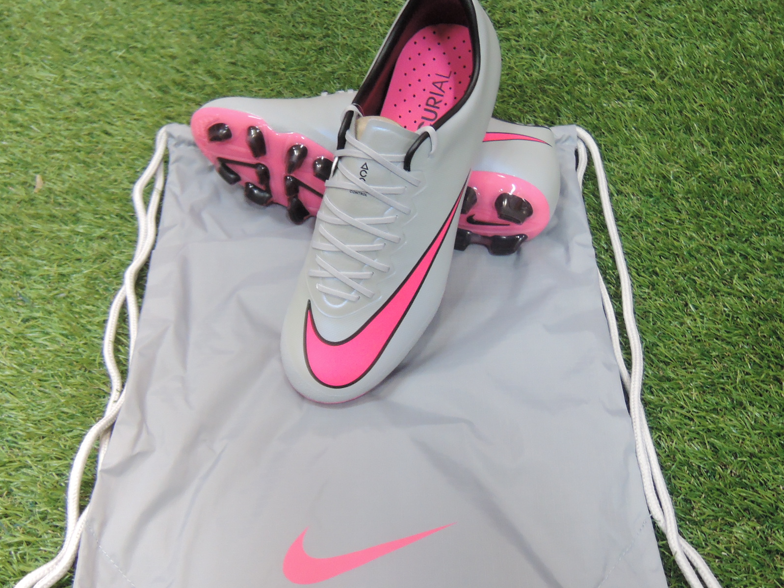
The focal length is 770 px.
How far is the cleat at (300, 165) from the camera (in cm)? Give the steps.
Edge pixels: (193, 134), (557, 196)
Real size ~ 27.8 cm
Apparent size = sqrt((557 - 193)**2 + (196 - 134)**2) = 369 px
Distance = focal length * real size / apparent size = 770 * 27.8 / 369 = 58.0 cm
